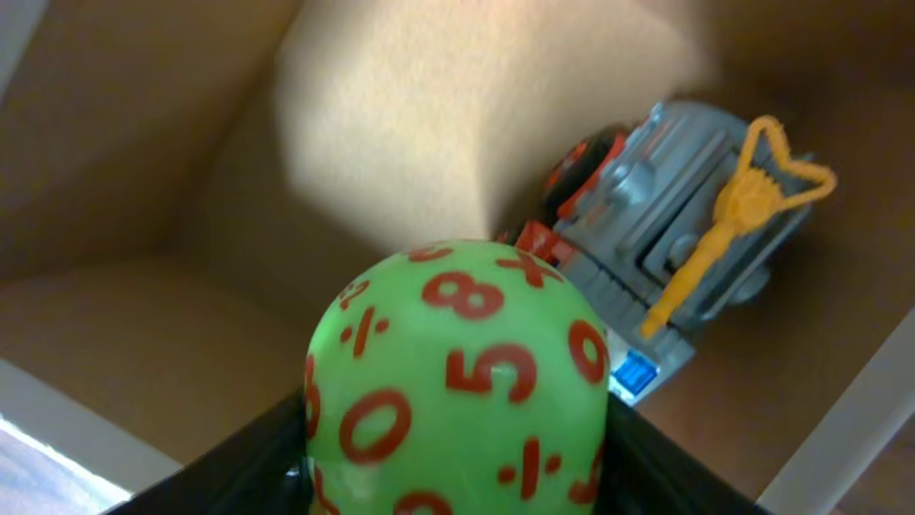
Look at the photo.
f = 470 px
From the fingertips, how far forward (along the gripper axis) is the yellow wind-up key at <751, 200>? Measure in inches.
1.2 inches.
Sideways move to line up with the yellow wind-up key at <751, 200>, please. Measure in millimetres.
Right 68 millimetres.
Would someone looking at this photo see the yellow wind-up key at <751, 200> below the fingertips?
No.
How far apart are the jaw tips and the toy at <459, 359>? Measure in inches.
1.3 inches.
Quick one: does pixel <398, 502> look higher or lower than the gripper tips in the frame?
Lower.
